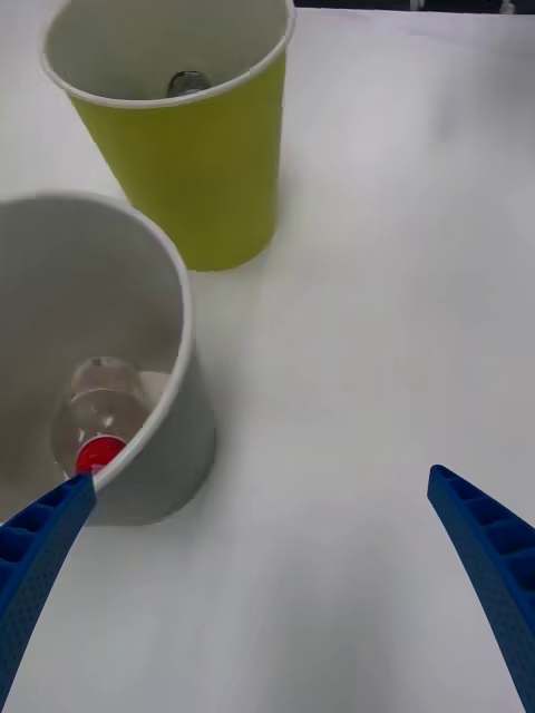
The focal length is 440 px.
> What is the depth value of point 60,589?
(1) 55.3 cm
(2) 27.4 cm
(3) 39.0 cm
3
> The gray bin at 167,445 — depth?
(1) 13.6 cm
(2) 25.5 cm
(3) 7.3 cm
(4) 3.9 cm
2
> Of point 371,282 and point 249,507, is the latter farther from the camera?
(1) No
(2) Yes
1
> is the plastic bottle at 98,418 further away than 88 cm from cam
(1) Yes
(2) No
2
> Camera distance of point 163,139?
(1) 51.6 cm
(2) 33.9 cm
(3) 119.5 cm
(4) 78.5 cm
2
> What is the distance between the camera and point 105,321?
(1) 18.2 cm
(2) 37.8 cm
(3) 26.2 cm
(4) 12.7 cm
2
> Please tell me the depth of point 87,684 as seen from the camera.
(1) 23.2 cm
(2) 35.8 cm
2
